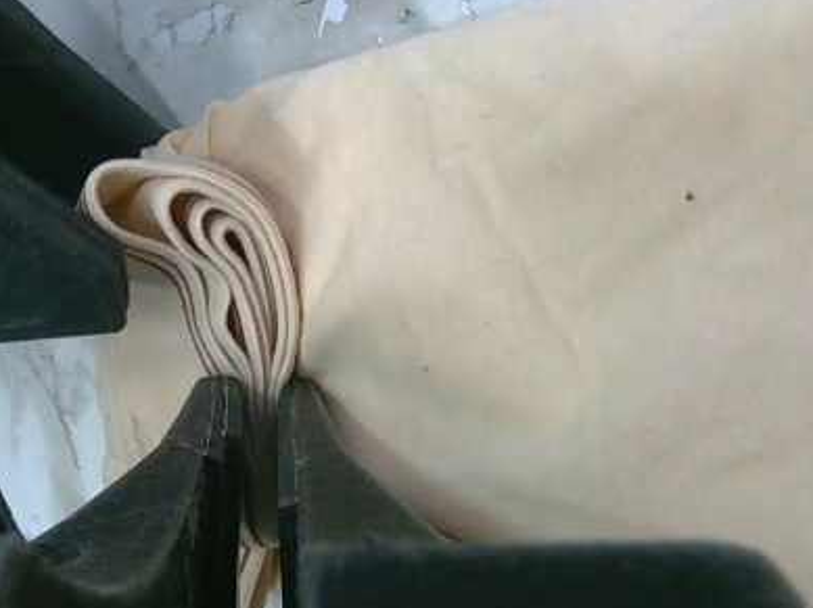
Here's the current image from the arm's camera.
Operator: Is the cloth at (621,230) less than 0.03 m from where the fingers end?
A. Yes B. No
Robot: B
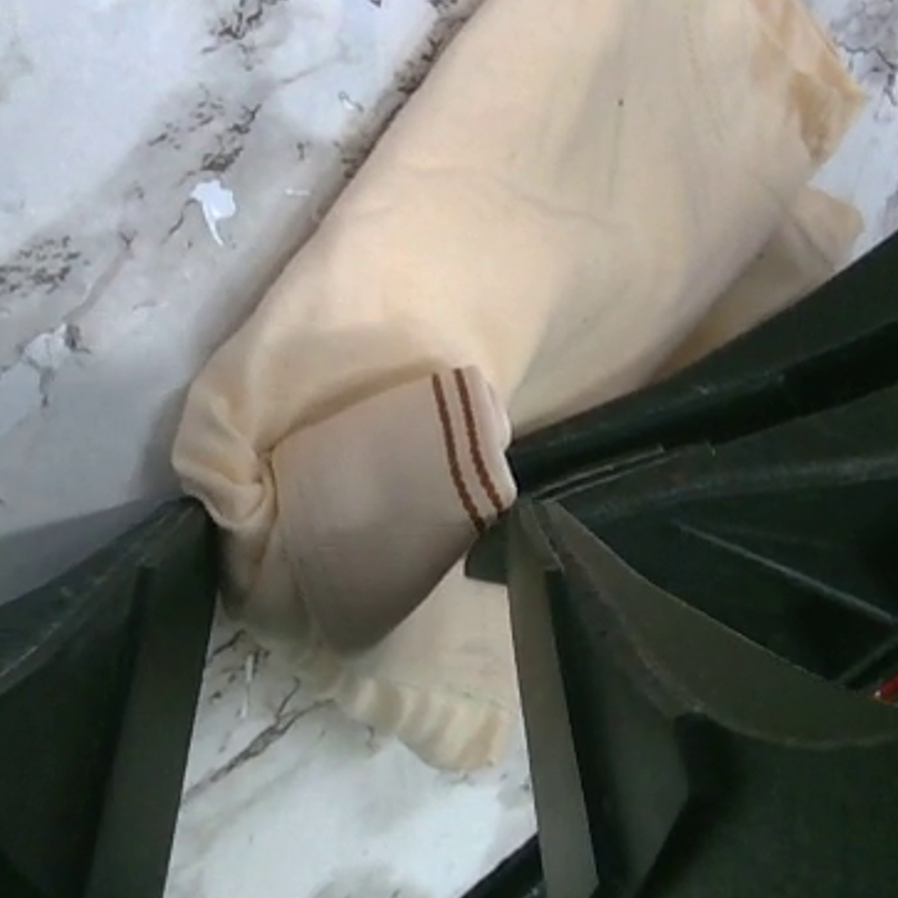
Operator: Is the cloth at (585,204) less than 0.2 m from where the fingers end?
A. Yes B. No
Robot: A
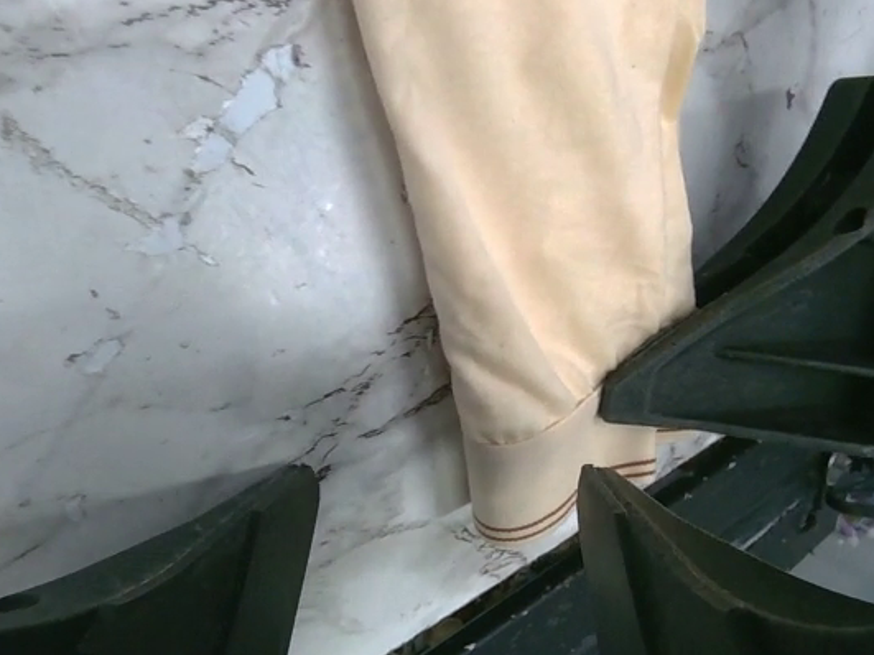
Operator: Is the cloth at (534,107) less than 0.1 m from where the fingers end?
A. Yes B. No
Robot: A
